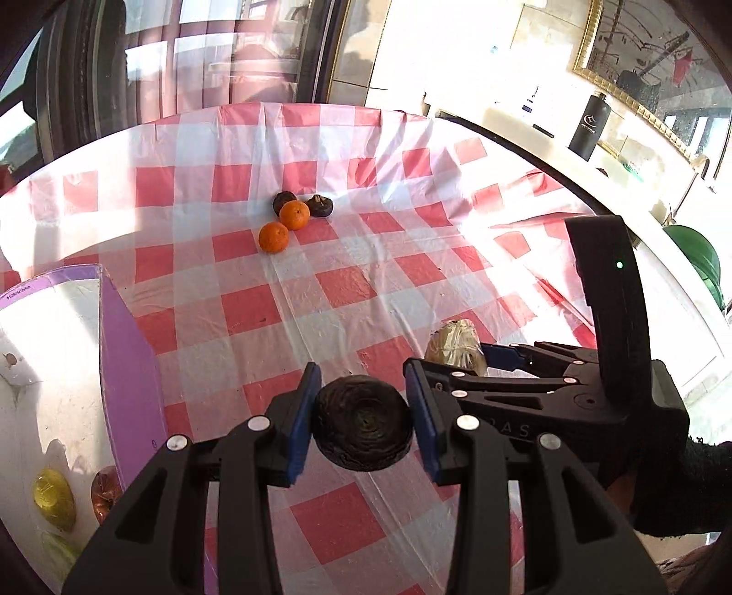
Query: Which of the two, point [161, 358] or the dark wrinkled round fruit at [362, 421], is further from the camera?
A) point [161, 358]
B) the dark wrinkled round fruit at [362, 421]
Result: A
Query: From the camera's point of view, is point [592, 337] more than 0.2m away?
A) No
B) Yes
Result: B
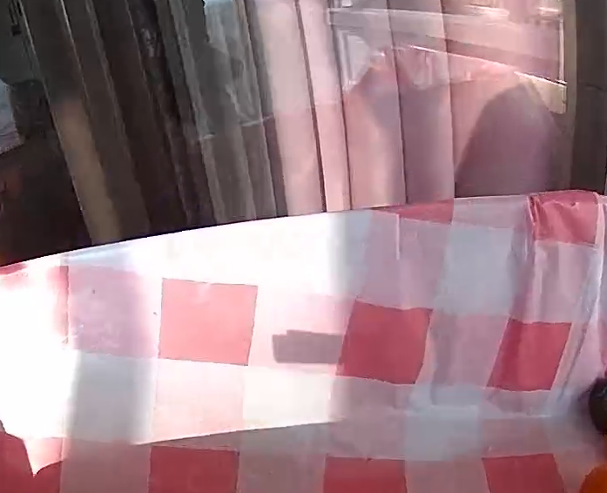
Query: Which of the two, point [204, 147] or point [286, 253], is further from the camera?
A) point [204, 147]
B) point [286, 253]
Result: A
Query: From the camera's point of view, is point [348, 213] more than 0.51m away?
A) Yes
B) No
Result: B
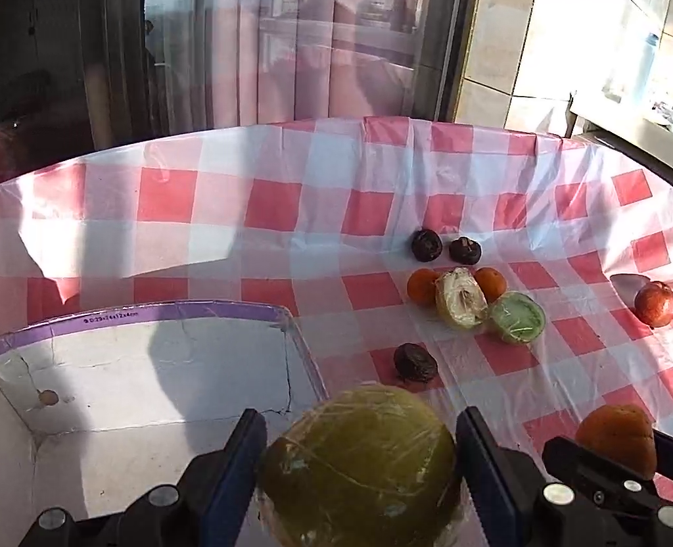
Query: Which of the two, point [254, 277] or point [104, 233], is further from the camera?
A) point [104, 233]
B) point [254, 277]
Result: B
Query: From the camera's point of view, is point [122, 47] more than 0.2m away?
A) No
B) Yes
Result: B
